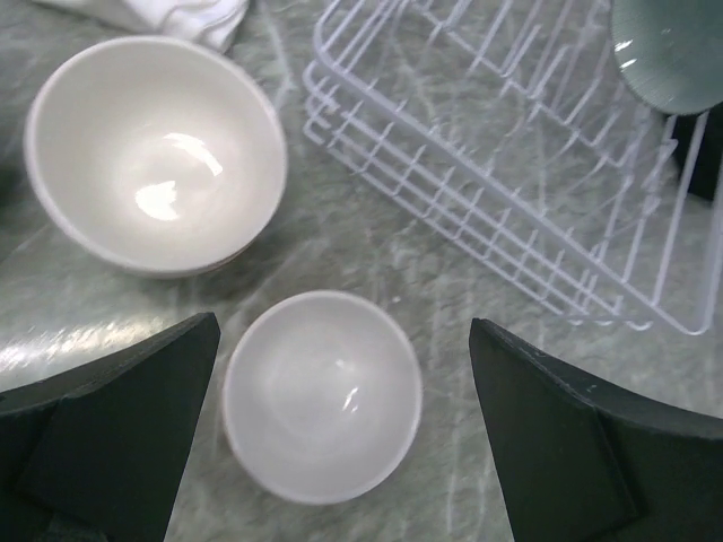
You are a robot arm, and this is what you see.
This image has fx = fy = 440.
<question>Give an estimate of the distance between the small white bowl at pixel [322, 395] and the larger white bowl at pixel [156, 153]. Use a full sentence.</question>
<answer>The estimated distance from the larger white bowl at pixel [156, 153] to the small white bowl at pixel [322, 395] is 7.3 inches.</answer>
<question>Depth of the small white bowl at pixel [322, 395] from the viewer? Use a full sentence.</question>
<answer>The camera is separated from the small white bowl at pixel [322, 395] by 11.8 inches.</answer>
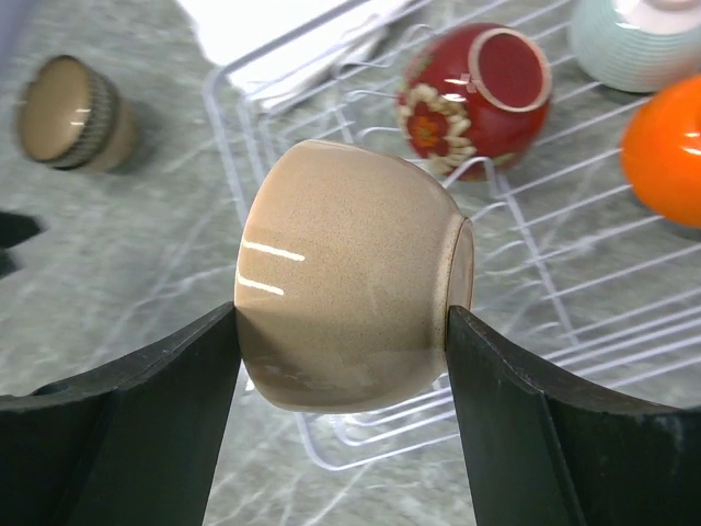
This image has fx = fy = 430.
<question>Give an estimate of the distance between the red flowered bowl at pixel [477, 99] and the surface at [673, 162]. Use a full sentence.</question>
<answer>The estimated distance from the surface at [673, 162] to the red flowered bowl at pixel [477, 99] is 5.6 inches.</answer>
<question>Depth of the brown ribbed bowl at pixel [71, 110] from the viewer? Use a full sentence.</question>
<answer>The camera is separated from the brown ribbed bowl at pixel [71, 110] by 16.4 inches.</answer>
